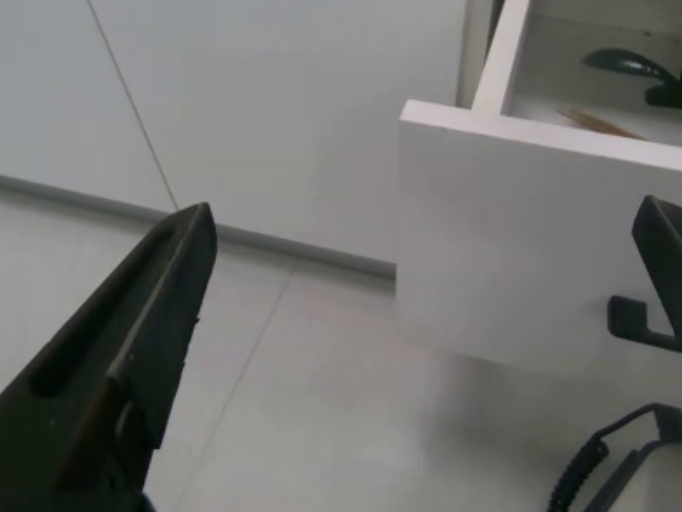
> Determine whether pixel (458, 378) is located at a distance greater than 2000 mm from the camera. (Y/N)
N
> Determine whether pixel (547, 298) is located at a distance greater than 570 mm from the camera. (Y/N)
N
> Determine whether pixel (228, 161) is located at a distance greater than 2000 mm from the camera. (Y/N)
N
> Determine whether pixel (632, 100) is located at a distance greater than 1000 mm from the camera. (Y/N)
N
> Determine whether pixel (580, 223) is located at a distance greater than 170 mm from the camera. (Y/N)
Y
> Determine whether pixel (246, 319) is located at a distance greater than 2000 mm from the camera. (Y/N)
N
